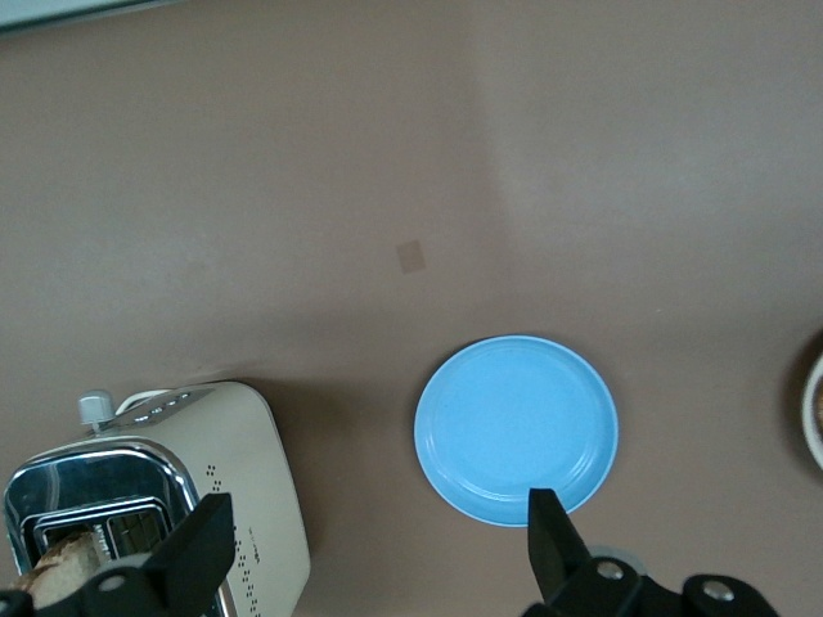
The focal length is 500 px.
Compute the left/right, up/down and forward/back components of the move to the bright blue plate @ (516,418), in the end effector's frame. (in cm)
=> 11.1 cm to the right, 7.3 cm down, 33.4 cm forward
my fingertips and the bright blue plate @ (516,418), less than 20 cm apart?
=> no
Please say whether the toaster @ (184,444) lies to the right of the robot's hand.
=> no
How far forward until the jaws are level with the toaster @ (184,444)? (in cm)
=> approx. 20.7 cm
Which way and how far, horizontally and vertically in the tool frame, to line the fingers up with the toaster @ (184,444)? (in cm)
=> 16.5 cm to the left, 5.5 cm down
